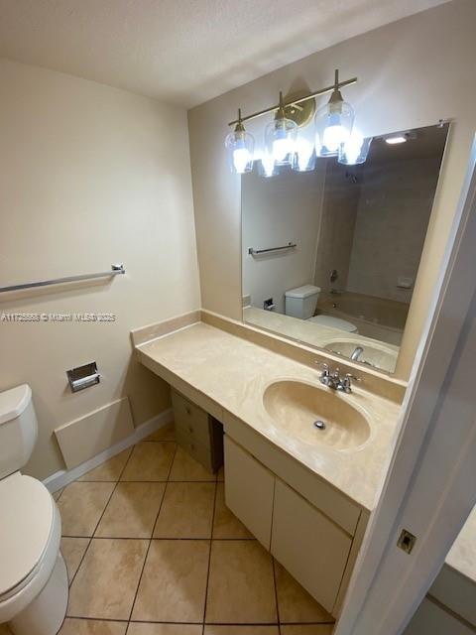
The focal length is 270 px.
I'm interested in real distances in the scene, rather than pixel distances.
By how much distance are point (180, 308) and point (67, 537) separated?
1.39 m

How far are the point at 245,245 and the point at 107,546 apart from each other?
1.73 metres

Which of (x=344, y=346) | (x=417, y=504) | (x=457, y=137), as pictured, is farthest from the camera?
(x=344, y=346)

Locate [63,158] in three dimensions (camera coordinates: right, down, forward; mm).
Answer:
(-794, -726, 1220)

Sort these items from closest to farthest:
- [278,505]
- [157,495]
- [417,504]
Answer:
[417,504] < [278,505] < [157,495]

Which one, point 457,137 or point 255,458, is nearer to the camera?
point 457,137

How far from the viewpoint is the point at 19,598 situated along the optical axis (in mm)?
858

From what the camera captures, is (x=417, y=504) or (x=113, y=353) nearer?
(x=417, y=504)

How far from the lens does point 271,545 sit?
46.1 inches

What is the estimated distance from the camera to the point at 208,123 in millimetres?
1463

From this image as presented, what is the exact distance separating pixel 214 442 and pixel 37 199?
154 centimetres

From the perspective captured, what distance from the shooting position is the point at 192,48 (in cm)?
99

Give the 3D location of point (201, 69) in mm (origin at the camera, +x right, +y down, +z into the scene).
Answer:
(-154, -1050, 1134)

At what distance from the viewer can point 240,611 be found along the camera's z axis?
1119mm

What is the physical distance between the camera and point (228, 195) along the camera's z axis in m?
1.51

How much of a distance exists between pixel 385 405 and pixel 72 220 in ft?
5.45

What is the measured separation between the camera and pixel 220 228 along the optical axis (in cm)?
162

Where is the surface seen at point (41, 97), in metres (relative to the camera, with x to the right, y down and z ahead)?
(-0.82, -0.91, 1.11)

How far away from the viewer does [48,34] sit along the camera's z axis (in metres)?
0.88

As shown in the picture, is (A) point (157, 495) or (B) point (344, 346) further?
(A) point (157, 495)

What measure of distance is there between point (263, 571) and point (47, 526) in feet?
3.13

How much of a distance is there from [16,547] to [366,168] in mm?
1922

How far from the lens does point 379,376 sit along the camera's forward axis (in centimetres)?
116
